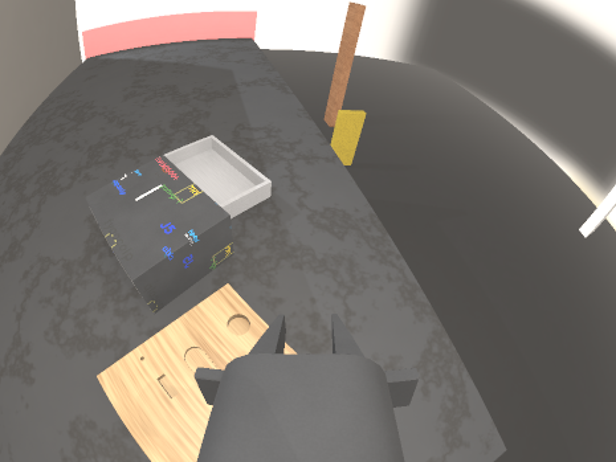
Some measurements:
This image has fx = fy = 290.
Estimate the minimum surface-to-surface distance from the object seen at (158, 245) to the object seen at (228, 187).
0.2 inches
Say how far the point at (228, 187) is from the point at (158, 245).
6.3 inches
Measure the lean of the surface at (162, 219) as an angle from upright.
90°
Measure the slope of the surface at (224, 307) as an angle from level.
0°
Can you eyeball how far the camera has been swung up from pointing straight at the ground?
42°
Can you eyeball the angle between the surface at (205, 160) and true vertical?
90°
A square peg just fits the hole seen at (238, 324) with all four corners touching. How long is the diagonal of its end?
0.8 inches
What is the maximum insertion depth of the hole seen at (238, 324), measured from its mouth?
0.3 inches
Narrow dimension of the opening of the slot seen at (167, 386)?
0.3 inches
